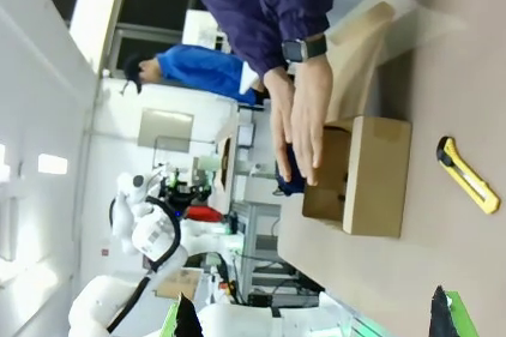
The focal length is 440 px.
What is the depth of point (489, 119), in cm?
49.3
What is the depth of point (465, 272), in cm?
50.5
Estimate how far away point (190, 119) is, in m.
6.123
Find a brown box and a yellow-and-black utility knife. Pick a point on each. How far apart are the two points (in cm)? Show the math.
Brown box: at (359, 194), depth ≈ 64.1 cm
Yellow-and-black utility knife: at (449, 158), depth ≈ 54.9 cm
Offset across the image ≈ 11.9 cm
Depth offset = 64.1 - 54.9 = 9.2 cm
Distance = sqrt(offset across the image^2 + depth offset^2) = sqrt(11.9^2 + 9.2^2) = 15.0 cm
